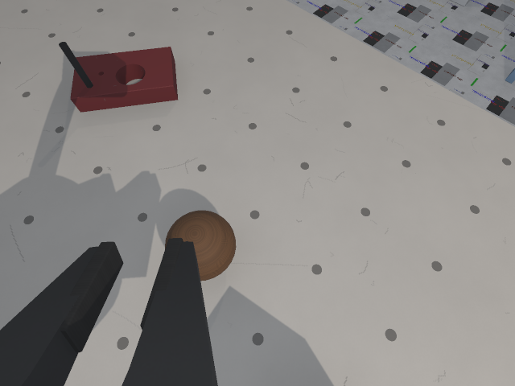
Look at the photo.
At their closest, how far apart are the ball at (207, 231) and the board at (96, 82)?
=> 123 mm.
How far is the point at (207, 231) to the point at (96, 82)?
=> 179 mm.
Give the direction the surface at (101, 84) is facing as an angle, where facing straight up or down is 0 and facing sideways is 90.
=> 0°.
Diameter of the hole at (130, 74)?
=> 25 mm.
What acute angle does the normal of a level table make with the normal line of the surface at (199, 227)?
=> 12°.
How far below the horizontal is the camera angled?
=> 64°.
